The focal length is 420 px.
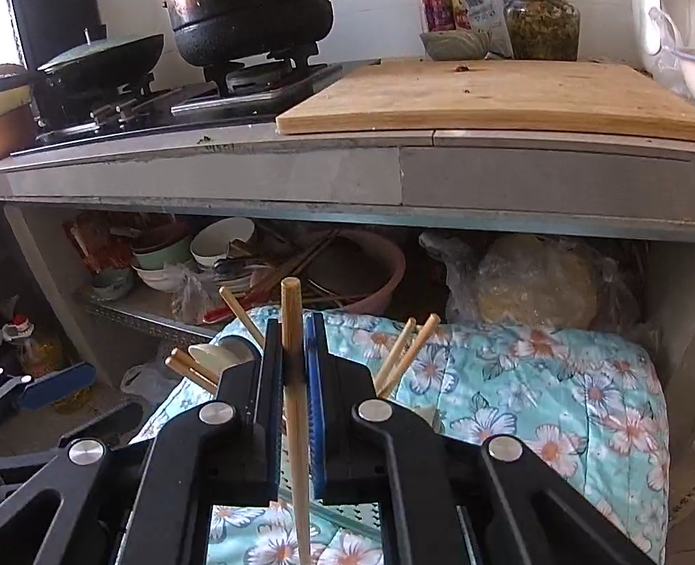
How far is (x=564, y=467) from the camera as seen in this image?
0.36 m

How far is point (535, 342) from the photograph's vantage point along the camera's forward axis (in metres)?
0.51

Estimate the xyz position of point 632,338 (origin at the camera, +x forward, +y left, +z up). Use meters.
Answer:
(0.556, -0.456, -0.103)

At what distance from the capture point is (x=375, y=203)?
39.9 cm

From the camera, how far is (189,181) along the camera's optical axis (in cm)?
46.7

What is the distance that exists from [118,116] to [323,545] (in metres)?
0.74

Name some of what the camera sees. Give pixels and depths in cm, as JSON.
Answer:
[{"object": "cloth", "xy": [535, 392], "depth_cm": 44.2}, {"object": "cutting board", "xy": [502, 99], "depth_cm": 35.1}]

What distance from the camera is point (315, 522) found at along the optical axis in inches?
14.17

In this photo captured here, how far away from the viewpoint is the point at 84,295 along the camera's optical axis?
0.97 meters

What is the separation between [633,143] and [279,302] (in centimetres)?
56.7

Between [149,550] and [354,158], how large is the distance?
36.9 cm

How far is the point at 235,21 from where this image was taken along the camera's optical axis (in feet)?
1.63

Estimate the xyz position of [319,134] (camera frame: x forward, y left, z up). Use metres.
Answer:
(0.386, 0.025, 0.141)

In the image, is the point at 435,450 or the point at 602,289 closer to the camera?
the point at 435,450

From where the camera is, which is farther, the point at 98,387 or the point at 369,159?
the point at 98,387

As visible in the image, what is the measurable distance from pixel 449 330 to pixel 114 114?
2.194ft

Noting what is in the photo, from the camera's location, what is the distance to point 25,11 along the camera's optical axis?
716 millimetres

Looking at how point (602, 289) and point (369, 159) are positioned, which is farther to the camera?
point (602, 289)
